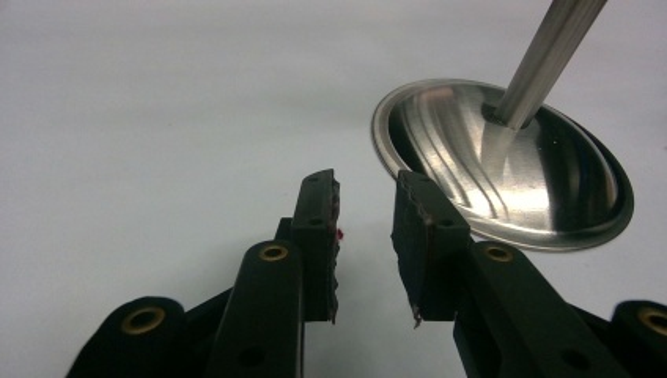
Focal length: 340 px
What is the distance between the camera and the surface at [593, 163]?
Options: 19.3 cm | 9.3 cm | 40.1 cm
19.3 cm
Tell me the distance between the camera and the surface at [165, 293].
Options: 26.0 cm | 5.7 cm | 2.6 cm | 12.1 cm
12.1 cm
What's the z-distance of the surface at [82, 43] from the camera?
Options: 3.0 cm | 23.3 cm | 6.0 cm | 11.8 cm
23.3 cm
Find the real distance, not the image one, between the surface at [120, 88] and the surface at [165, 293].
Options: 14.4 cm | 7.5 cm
14.4 cm
